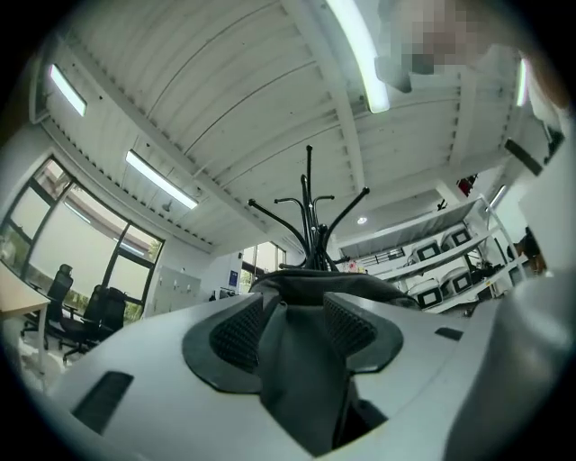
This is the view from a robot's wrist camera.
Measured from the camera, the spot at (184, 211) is 86.9 inches away.
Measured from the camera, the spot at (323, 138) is 53.3 inches away.
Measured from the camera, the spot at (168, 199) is 76.7 inches away.
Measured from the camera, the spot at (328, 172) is 68.9 inches away.
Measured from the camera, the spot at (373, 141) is 52.8 inches away.
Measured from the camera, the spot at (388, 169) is 65.0 inches away.
